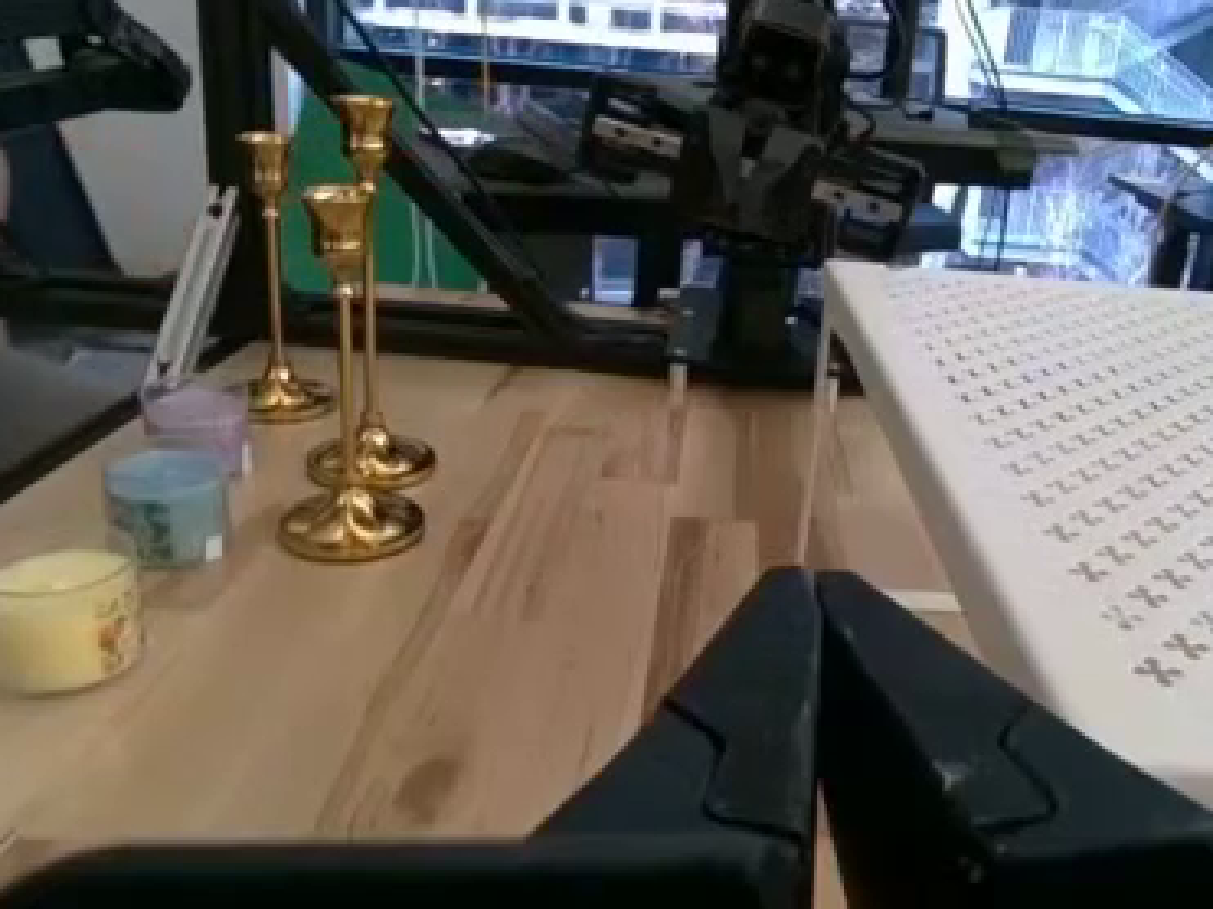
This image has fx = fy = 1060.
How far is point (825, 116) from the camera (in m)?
0.589
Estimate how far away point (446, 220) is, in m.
0.734
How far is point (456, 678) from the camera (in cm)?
40.7
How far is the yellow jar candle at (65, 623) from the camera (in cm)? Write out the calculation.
True span ~ 4.9 cm
Endpoints: (55, 555), (76, 687)
Span in the image = sqrt((76 - 55)**2 + (687 - 555)**2) = 134 px
Distance = focal length * true span / span in the image = 1060 * 4.9 / 134 = 38.8 cm
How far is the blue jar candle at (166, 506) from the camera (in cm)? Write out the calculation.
True span ~ 5.4 cm
Endpoints: (166, 449), (166, 567)
Span in the image = 567 - 449 = 118 px
Distance = focal length * true span / span in the image = 1060 * 5.4 / 118 = 48.5 cm
